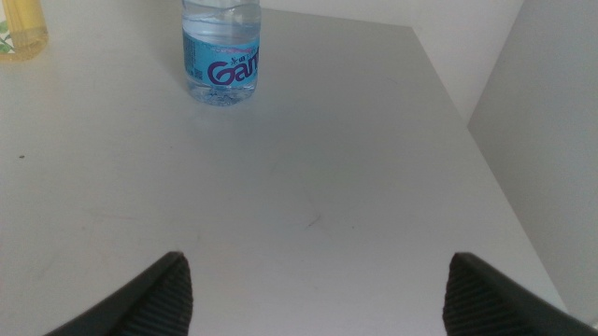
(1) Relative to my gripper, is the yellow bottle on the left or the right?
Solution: Confirmed: left.
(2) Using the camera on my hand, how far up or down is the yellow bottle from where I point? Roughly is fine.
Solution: Nudge it 57mm up.
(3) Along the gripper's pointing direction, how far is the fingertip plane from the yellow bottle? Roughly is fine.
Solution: 318mm forward.
